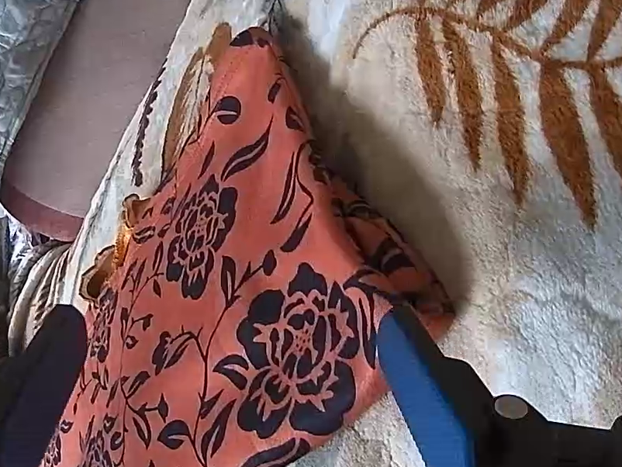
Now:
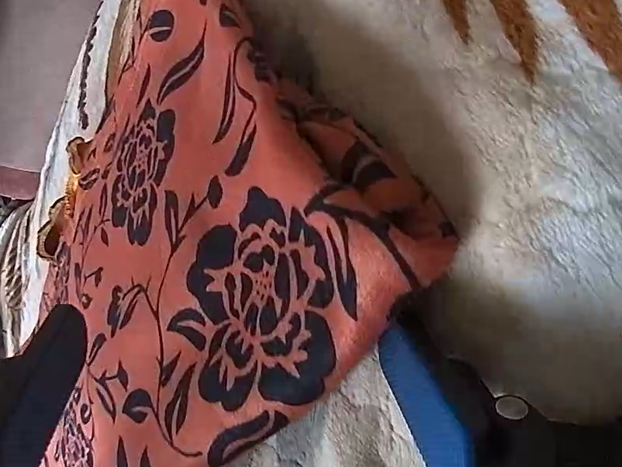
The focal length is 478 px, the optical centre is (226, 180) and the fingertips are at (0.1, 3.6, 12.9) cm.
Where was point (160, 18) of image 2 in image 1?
[228, 103]
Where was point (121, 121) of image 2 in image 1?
[182, 188]
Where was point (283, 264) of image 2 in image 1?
[321, 324]
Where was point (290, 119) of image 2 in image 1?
[339, 215]
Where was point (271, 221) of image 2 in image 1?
[315, 291]
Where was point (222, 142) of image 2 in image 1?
[280, 223]
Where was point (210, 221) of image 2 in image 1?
[263, 286]
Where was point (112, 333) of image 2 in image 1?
[156, 372]
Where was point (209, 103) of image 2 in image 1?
[270, 189]
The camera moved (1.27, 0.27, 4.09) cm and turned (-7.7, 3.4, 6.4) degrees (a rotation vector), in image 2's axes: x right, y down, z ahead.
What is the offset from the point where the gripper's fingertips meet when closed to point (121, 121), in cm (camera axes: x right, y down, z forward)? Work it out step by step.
In image 1: (182, 188)
Lens distortion: too large to triangulate
Depth ~ 29.8 cm
Right of the camera ~ -6.7 cm
Down from the camera ~ -3.8 cm
From the fingertips = (right, down, depth) - fingertips = (-6.7, -3.8, 29.8) - (0.1, 3.6, 12.9) = (-6.8, -7.4, 16.9) cm
Would the fingertips close on that exact spot? no
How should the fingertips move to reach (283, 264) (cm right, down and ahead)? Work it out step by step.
In image 1: (321, 324)
Lens distortion: too large to triangulate
Depth ~ 13.2 cm
Right of the camera = (x - centre x) * depth / focal length = (283 - 226) * 13.2 / 478 = 1.6 cm
Down from the camera = (y - centre y) * depth / focal length = (264 - 180) * 13.2 / 478 = 2.3 cm
From the fingertips = (right, down, depth) - fingertips = (1.6, 2.3, 13.2) - (0.1, 3.6, 12.9) = (1.5, -1.3, 0.3) cm
Would the fingertips close on that exact spot? maybe
